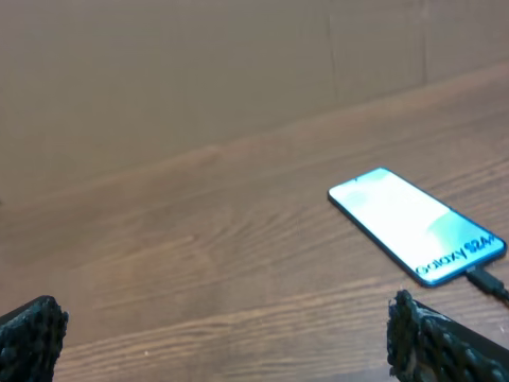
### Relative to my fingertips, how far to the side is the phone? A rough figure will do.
right by 7 in

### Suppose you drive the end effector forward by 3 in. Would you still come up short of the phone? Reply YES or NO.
YES

